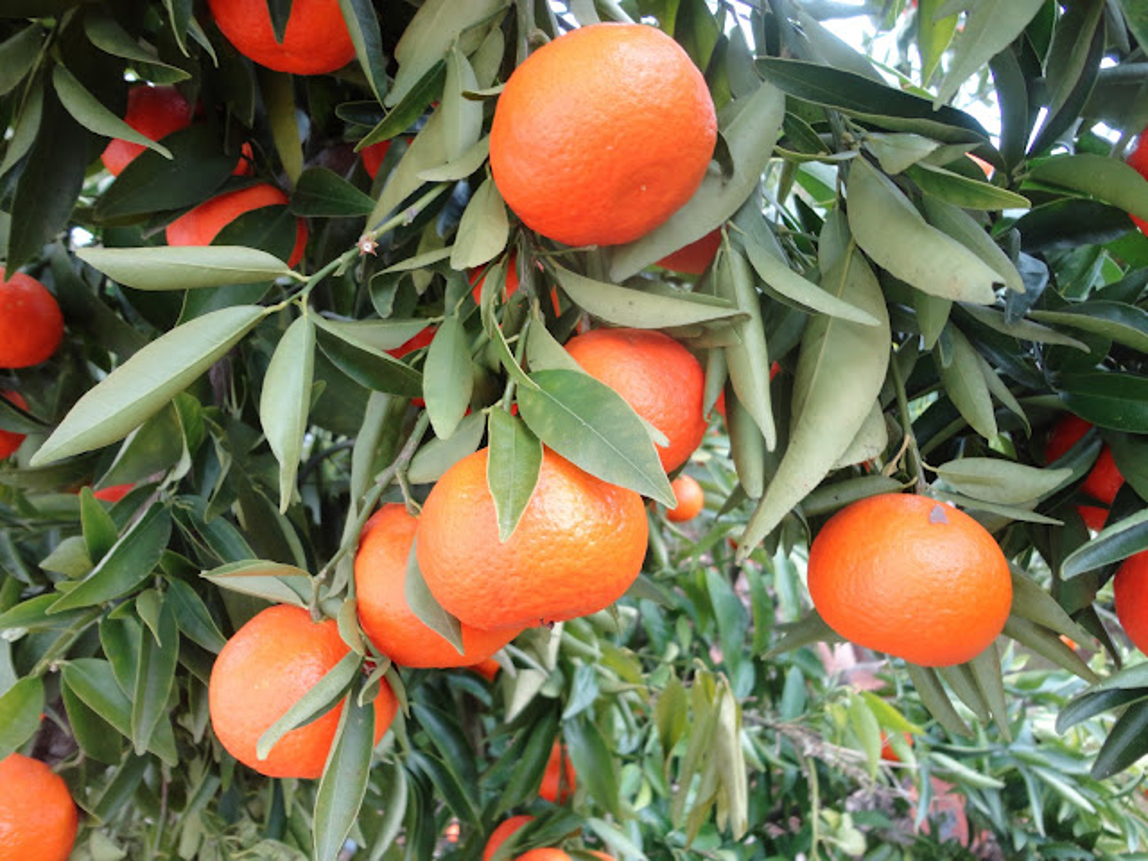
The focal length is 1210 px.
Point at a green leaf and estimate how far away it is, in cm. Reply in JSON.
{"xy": [827, 384], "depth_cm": 37.2}
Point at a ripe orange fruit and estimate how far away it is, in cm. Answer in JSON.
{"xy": [539, 553], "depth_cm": 33.9}
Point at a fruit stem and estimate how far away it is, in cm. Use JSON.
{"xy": [373, 501], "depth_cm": 39.3}
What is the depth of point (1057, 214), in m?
0.417
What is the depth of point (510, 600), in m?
0.345
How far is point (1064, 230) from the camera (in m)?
0.420
